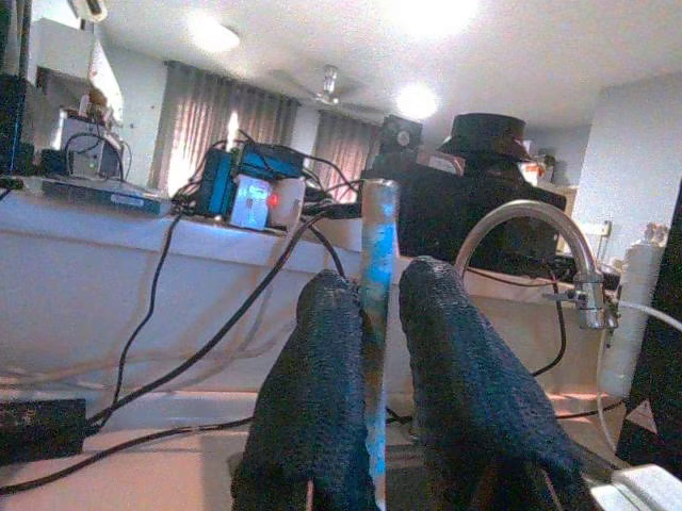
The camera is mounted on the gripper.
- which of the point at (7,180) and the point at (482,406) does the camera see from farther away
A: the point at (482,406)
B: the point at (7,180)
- B
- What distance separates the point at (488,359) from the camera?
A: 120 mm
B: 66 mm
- B
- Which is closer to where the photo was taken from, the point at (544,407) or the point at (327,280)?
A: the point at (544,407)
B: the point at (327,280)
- A
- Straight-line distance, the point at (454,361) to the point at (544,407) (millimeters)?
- 14 mm
